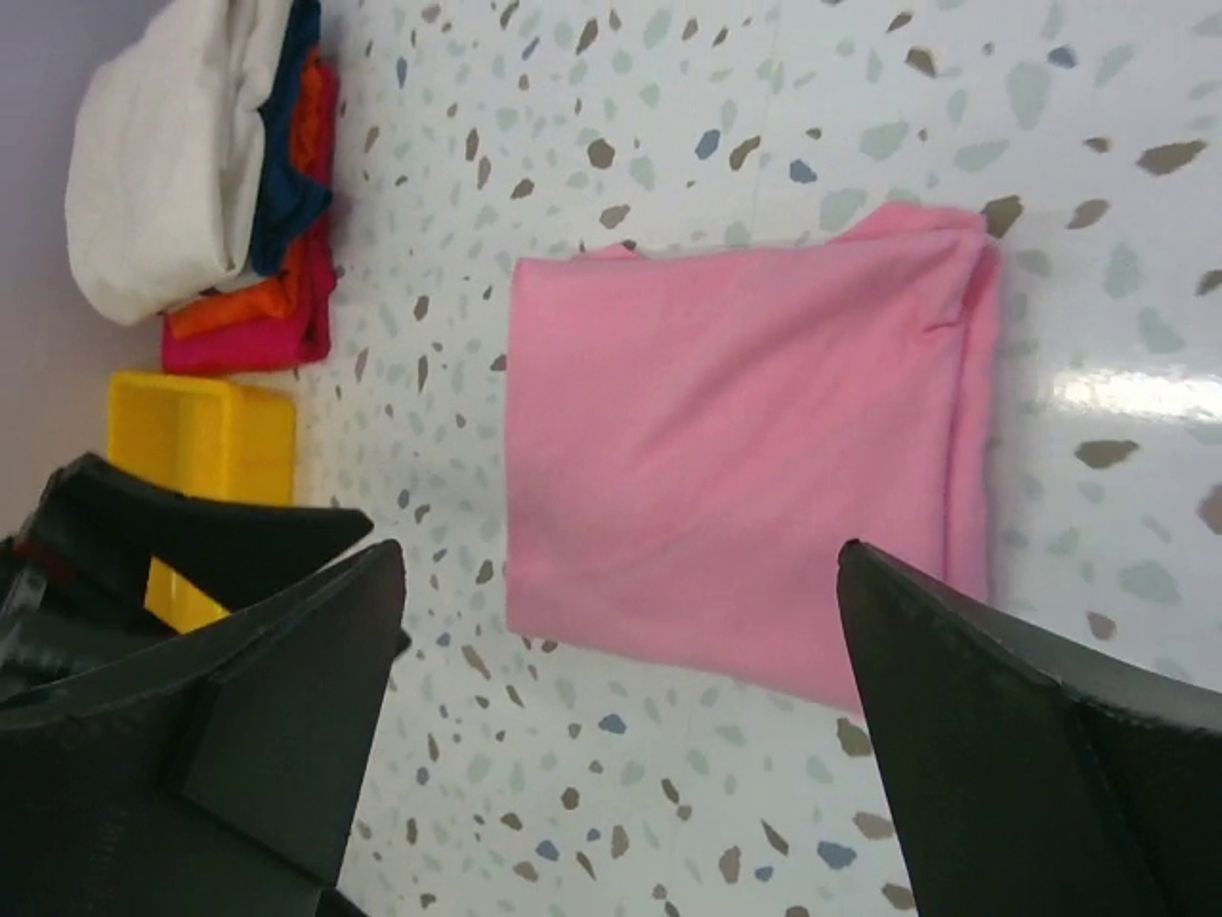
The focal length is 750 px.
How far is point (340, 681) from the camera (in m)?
0.116
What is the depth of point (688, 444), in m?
0.376
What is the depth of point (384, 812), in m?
0.557
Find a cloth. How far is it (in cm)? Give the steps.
Position in the image: (732, 415)
Edges: (738, 677), (757, 250)
Span in pixels = sqrt((757 - 738)^2 + (677 - 250)^2) = 427 px
Physical span ≈ 19.5 cm
Depth = focal length * physical span / span in pixels = 750 * 19.5 / 427 = 34.3 cm
